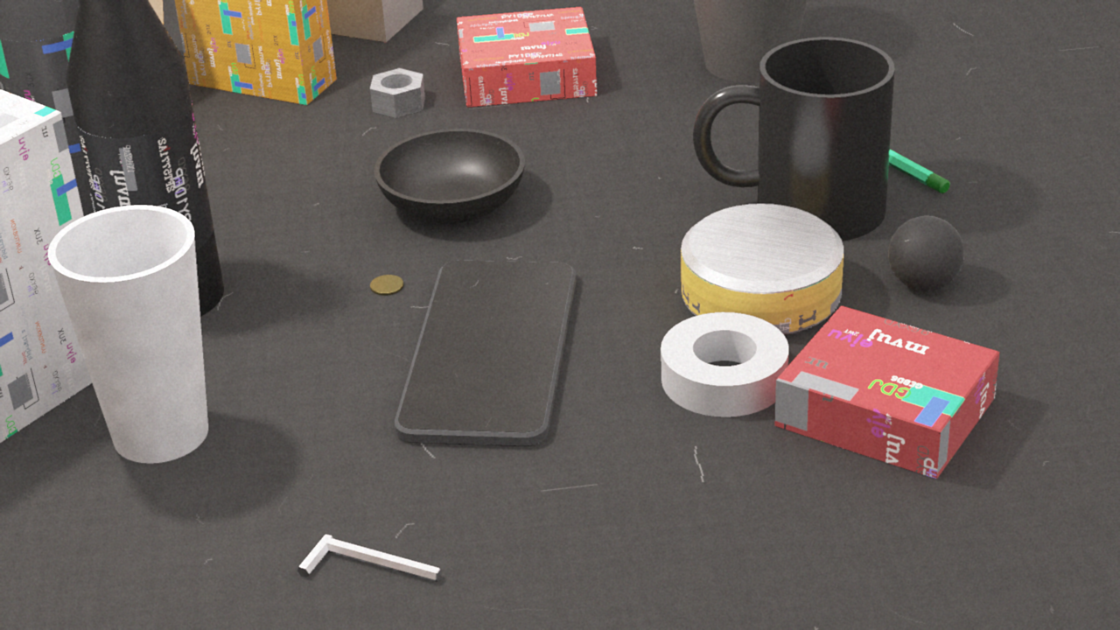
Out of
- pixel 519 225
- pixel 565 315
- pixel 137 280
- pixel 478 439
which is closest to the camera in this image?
pixel 137 280

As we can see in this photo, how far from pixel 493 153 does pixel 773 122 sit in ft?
0.590

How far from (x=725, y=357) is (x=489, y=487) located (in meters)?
0.152

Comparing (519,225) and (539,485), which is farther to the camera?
(519,225)

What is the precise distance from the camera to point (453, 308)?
990 mm

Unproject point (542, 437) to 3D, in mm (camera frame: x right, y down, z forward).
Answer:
(-8, 59, 901)

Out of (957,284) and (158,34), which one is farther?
(957,284)

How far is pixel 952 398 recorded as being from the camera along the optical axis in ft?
2.856

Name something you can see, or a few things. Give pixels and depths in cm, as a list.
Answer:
- mug [815,132]: 100.5 cm
- hex key [366,557]: 83.4 cm

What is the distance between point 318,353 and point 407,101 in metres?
0.264

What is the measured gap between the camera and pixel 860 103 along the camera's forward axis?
3.272 feet

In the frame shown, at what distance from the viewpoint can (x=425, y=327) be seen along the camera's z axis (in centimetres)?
97.6

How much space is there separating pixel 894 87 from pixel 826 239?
0.817 ft

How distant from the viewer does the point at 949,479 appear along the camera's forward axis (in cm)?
86.7

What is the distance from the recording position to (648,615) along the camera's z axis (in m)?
0.800

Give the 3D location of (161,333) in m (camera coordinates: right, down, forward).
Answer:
(-0.184, 0.009, 0.860)

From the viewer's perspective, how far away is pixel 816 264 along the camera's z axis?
3.149ft

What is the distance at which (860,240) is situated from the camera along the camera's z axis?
104.3 cm
